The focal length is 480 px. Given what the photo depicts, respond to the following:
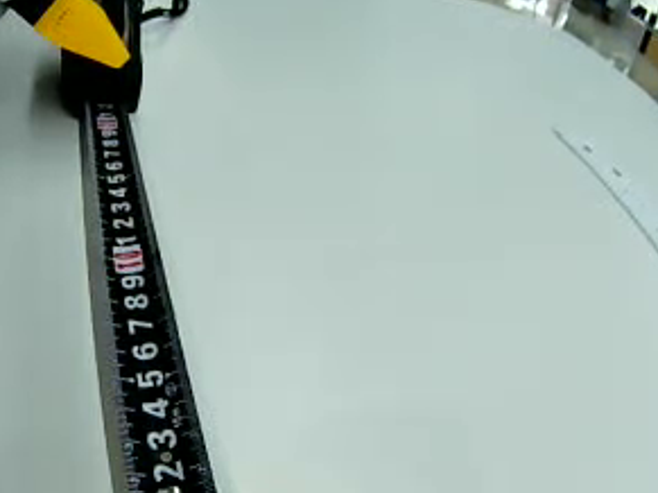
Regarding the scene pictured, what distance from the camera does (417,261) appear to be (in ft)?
0.724

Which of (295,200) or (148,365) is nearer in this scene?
(148,365)

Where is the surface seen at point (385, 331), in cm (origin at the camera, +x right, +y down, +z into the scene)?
(2.3, 3.3, 18.7)

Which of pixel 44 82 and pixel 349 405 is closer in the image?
pixel 349 405

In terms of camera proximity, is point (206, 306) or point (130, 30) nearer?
point (206, 306)

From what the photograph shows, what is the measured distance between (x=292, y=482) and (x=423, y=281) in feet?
0.358

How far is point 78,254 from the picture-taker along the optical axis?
0.562ft

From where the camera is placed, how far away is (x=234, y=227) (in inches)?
8.04

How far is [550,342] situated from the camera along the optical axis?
21.0 cm

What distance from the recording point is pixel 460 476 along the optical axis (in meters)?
0.152

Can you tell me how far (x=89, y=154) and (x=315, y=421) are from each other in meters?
0.157

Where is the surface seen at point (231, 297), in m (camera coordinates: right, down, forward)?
(-0.037, 0.019, 0.178)

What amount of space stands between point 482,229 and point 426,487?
147 millimetres

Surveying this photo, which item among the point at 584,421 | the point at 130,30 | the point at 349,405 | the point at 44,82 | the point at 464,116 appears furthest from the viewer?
the point at 464,116

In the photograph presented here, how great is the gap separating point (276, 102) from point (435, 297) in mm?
159

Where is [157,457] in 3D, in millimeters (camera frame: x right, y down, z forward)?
(-43, 56, 112)

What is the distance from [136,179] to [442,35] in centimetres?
43.8

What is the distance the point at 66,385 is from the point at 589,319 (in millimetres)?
248

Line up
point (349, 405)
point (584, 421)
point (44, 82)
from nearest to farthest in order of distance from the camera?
point (349, 405) → point (584, 421) → point (44, 82)

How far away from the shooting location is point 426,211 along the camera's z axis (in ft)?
0.819

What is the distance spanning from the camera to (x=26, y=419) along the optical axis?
0.395ft

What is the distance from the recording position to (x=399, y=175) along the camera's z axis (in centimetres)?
26.7

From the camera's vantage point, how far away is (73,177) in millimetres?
203
